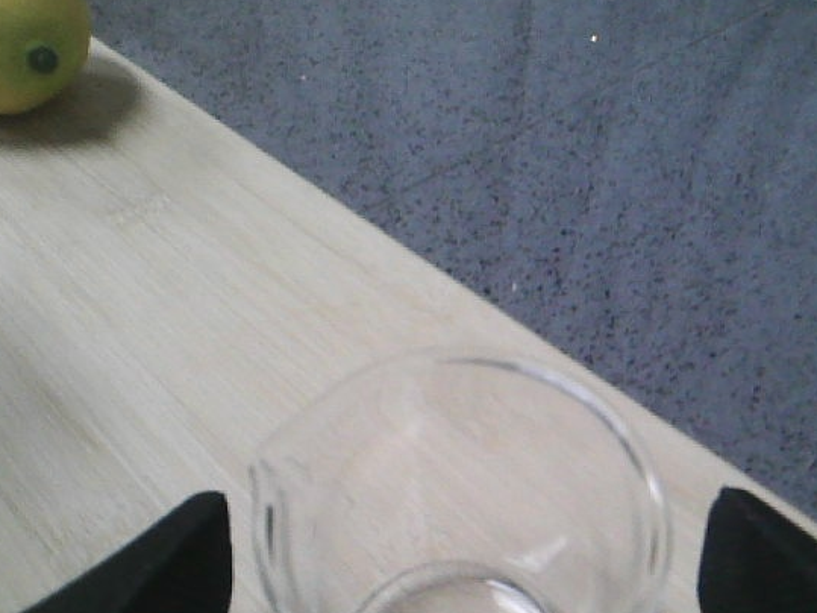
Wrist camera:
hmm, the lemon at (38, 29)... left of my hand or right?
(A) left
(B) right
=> A
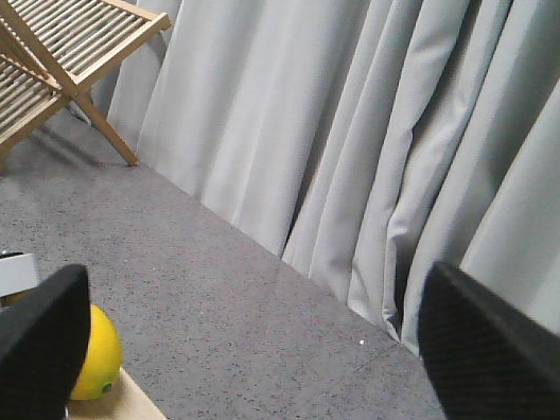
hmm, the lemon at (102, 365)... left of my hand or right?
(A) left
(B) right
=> A
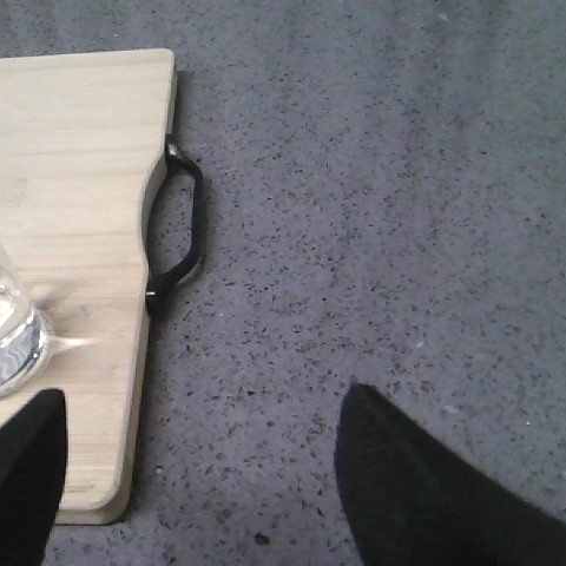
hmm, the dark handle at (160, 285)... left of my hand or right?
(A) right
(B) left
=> B
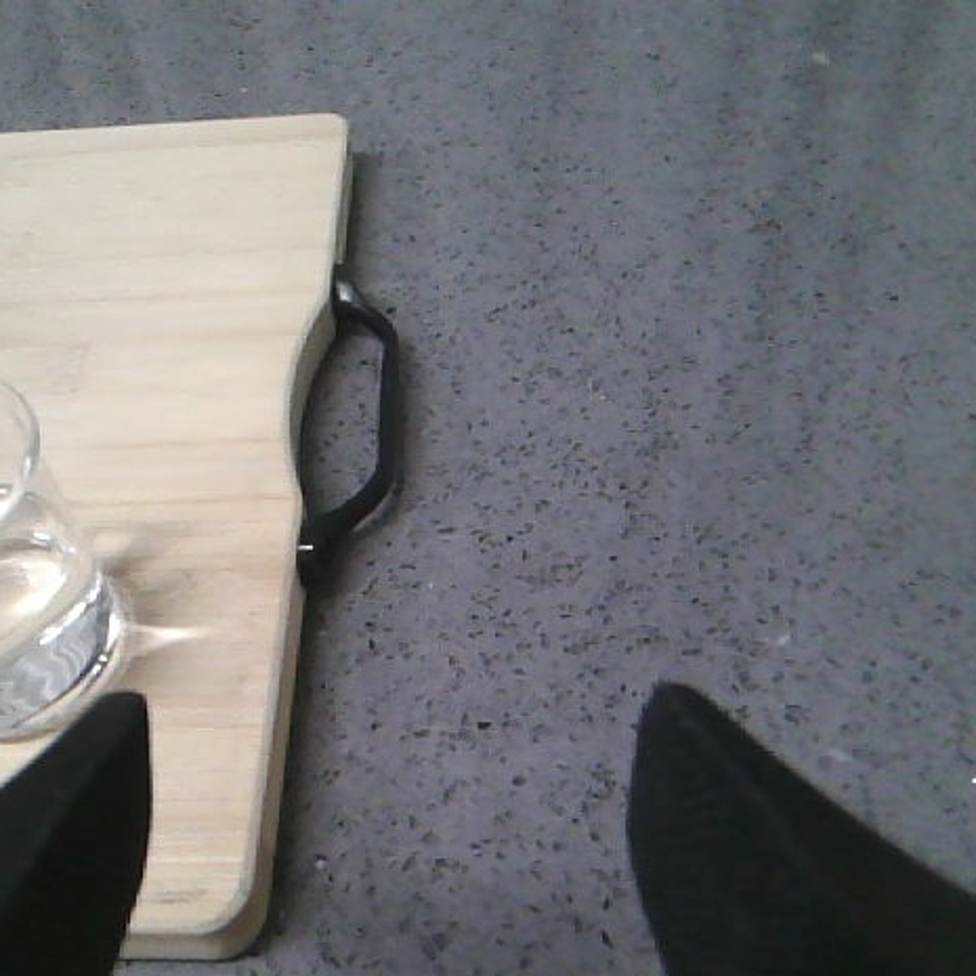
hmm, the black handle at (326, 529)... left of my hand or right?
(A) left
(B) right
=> A
